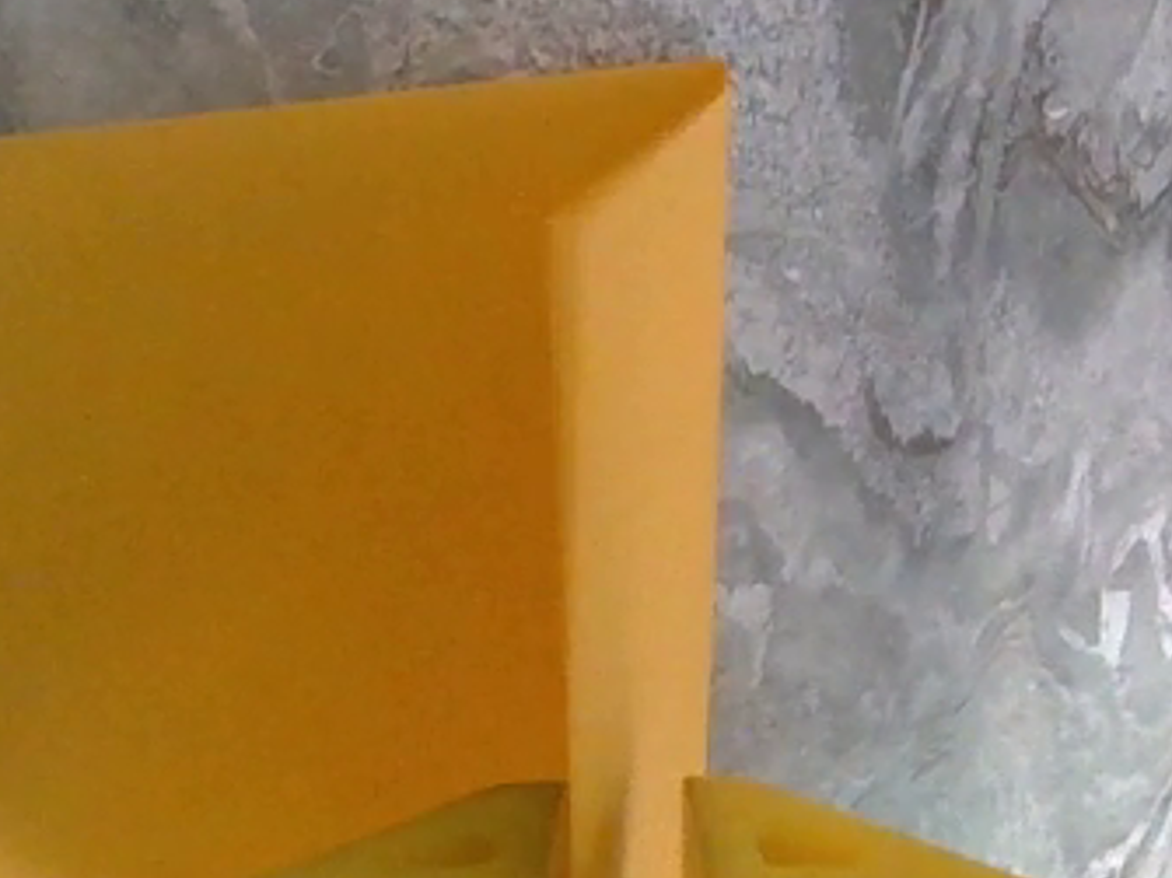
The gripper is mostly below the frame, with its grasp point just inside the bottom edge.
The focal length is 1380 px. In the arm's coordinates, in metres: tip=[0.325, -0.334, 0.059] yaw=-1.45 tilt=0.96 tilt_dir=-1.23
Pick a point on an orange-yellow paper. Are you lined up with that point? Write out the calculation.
Orange-yellow paper: at (285, 432)
Spot straight below the gripper: (376, 743)
Gap right in the image ≈ -0.003 m
Gap up in the image ≈ 0.026 m
Image right, in the arm's axes = (cos(yaw), sin(yaw)) = (cos(-1.45), sin(-1.45)) = (0.121, -0.993)
Image up, in the arm's axes = (-sin(yaw), cos(yaw)) = (0.993, 0.121)
Move = gap right · image right + gap up · image up = -0.003 · (0.121, -0.993) + 0.026 · (0.993, 0.121) = (0.025, 0.006) m
New position = tip + move = (0.325, -0.334) + (0.025, 0.006) = (0.350, -0.328) m
Length of the move = √(0.025² + 0.006²) = 0.026 m
Lined up (within 0.02 m)? 0.026 ≥ 0.02, so no
